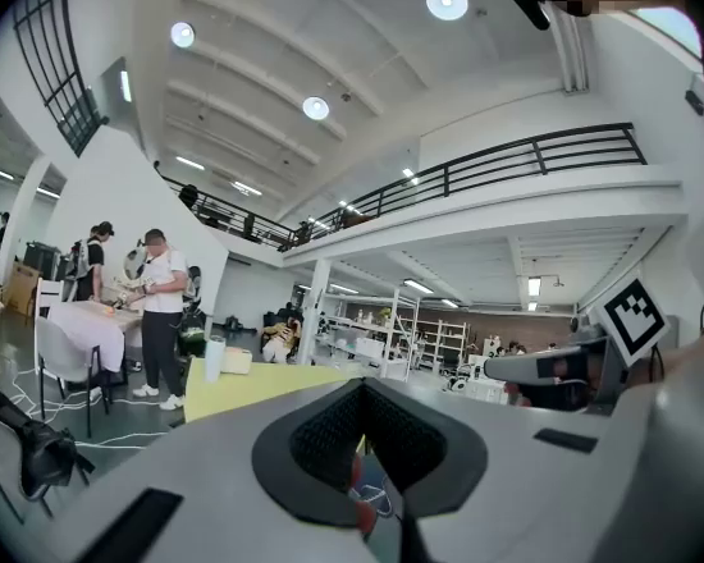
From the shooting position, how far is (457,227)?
2016mm

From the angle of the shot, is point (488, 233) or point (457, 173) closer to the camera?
point (488, 233)

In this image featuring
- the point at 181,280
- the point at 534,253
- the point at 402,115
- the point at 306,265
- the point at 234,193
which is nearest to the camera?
the point at 181,280

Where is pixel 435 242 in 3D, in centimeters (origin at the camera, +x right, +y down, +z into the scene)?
(109.0, -51.3, 237.3)

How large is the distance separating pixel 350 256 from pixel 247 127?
18.874 feet

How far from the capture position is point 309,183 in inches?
257.60

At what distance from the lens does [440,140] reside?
284.8cm

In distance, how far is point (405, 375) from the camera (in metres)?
2.72

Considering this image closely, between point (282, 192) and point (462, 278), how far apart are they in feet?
27.30

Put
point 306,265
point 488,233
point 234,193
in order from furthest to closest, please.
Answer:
point 234,193 > point 306,265 > point 488,233

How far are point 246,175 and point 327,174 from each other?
4.44m

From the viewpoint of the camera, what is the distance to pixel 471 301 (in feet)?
20.29

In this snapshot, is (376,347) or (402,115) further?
(402,115)

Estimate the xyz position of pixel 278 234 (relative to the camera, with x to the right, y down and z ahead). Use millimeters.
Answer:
(-2661, -1687, 6692)

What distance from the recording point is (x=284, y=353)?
2925mm

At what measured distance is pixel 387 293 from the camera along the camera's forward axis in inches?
286.10

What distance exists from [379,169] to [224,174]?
20.657 feet

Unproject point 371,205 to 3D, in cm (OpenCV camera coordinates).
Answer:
(44.9, -176.2, 428.2)

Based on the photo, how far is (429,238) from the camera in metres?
2.32

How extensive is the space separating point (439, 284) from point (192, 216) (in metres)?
5.83

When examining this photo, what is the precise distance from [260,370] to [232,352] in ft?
0.91

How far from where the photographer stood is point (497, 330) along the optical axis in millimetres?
5289

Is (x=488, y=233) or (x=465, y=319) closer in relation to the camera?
(x=488, y=233)
